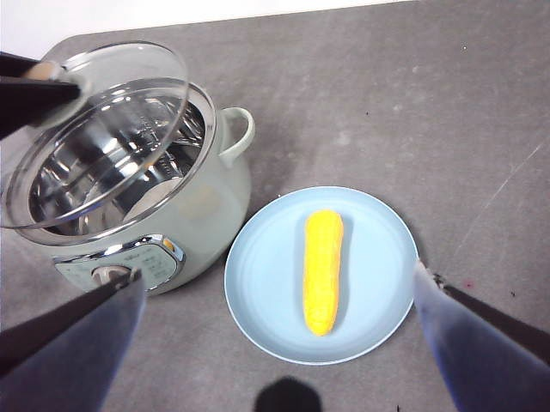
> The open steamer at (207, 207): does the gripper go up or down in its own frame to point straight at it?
Move the gripper down.
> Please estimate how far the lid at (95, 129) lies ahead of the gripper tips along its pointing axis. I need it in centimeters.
The lid at (95, 129): 36.5 centimeters.
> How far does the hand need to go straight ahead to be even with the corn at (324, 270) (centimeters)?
Roughly 21.3 centimeters ahead of the tips.
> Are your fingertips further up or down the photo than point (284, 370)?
The fingertips are further up in the photo.
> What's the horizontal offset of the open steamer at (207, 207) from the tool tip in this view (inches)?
About 2.9 inches left, I think.
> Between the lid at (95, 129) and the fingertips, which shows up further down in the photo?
The fingertips are further down in the photo.
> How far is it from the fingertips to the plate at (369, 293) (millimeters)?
It's 275 millimeters.
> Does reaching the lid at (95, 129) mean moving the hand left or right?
Left!
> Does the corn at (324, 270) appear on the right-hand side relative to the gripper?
yep
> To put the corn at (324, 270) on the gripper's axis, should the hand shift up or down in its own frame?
Move the gripper down.
